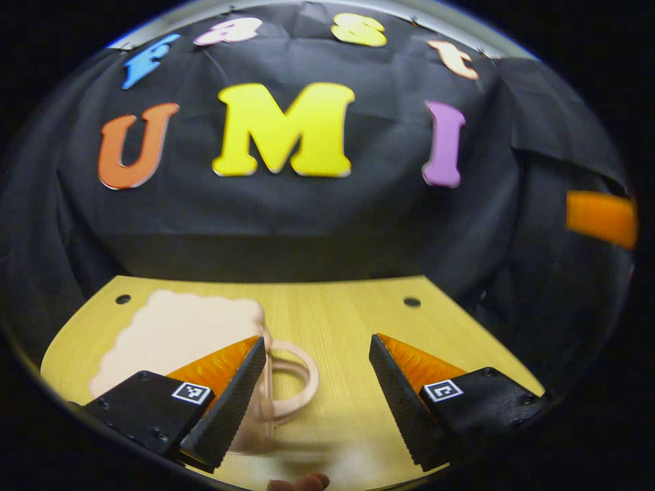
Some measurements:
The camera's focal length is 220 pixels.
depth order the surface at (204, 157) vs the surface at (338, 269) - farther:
The surface at (338, 269)
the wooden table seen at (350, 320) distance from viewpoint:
45.4 centimetres
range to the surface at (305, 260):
57.1 centimetres
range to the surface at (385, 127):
46.5 centimetres
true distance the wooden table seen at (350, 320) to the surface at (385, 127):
54.2 centimetres
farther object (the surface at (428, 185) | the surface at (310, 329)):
The surface at (428, 185)
